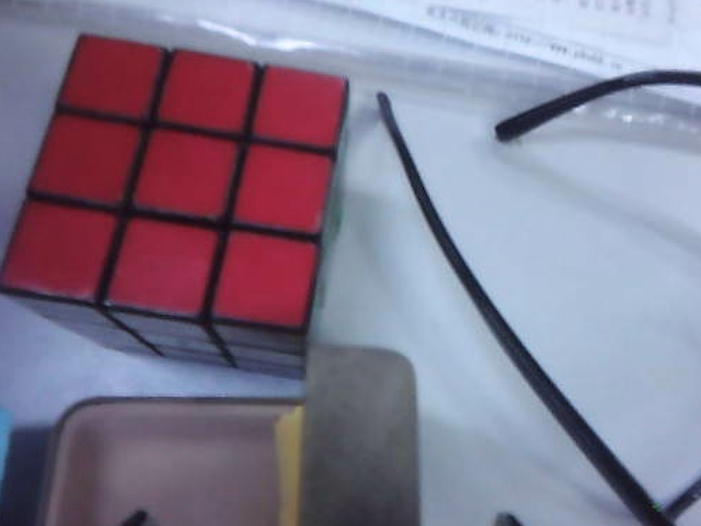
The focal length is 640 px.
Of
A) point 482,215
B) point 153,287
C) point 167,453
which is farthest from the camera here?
point 482,215

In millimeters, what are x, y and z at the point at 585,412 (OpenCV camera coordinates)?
(64, 41, 172)

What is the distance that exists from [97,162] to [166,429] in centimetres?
7.4

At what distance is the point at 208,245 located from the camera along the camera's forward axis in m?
0.121

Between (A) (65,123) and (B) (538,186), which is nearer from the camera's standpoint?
(A) (65,123)

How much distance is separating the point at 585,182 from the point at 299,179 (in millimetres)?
106

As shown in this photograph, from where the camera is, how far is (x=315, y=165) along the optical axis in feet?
0.414

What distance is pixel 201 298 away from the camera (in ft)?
0.387

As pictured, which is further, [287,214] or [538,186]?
[538,186]

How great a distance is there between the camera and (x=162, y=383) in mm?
169

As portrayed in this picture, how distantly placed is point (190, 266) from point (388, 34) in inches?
4.58

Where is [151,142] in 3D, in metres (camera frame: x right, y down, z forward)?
(-0.039, -0.023, 0.127)

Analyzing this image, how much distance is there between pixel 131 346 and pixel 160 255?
4.9 cm

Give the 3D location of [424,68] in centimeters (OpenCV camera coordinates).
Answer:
(2.3, -6.1, 20.0)

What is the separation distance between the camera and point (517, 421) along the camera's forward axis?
171mm

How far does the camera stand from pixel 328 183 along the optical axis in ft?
0.410

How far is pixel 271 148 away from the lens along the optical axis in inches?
5.01

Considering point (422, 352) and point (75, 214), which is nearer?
point (75, 214)

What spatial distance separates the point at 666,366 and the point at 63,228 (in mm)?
157

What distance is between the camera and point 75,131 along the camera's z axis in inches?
4.98

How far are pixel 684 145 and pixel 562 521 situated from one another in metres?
0.121

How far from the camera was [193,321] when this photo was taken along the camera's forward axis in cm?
11.8

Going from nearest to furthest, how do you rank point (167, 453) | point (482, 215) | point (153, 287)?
point (153, 287) → point (167, 453) → point (482, 215)
